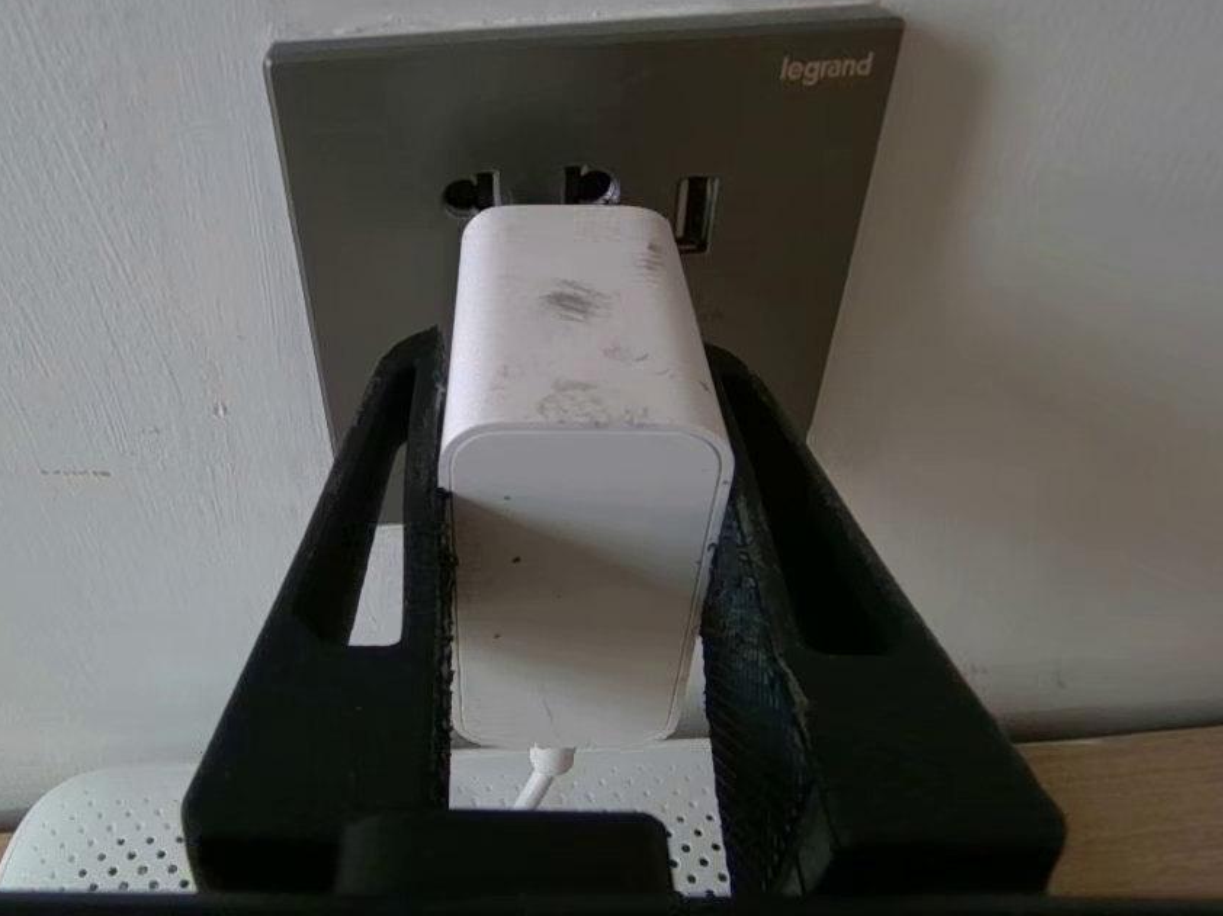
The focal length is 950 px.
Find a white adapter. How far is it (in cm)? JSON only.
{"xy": [583, 452], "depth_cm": 9.5}
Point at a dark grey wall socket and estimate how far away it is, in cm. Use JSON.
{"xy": [363, 163], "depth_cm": 13.1}
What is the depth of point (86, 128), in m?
0.14
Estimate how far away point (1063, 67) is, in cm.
13.8
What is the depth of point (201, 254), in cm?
14.9
